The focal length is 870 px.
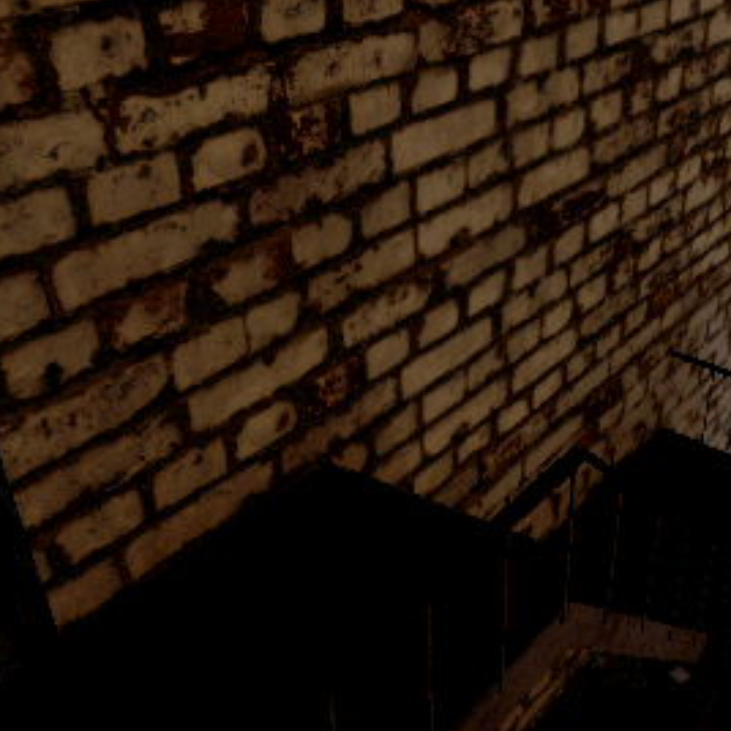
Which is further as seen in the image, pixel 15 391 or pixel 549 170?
pixel 549 170

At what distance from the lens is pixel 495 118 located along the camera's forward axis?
447cm

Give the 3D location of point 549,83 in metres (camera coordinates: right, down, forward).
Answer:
(1.02, -1.57, 4.72)

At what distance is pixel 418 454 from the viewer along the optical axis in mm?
5030

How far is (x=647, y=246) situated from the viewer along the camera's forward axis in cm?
638

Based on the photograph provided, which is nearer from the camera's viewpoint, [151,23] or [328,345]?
[151,23]

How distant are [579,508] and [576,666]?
216 cm

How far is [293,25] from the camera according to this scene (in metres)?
3.33

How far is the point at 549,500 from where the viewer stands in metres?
6.60

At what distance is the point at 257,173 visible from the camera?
346 cm

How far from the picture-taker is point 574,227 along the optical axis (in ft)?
17.9

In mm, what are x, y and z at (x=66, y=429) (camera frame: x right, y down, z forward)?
(-1079, 224, 3238)

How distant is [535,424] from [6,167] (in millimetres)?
4117

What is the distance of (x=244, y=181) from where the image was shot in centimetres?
342

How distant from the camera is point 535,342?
18.4 feet

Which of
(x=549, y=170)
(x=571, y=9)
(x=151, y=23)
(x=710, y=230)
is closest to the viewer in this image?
(x=151, y=23)

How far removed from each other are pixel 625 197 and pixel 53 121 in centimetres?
416

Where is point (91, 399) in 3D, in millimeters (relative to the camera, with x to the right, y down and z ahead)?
(-1003, 117, 3268)

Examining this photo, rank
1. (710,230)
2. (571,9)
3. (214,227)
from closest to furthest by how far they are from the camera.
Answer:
(214,227) → (571,9) → (710,230)

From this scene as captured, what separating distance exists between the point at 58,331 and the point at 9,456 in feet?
1.53

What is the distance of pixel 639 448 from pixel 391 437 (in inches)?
143

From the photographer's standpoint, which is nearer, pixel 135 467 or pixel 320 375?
pixel 135 467

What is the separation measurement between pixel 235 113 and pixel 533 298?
2.67m
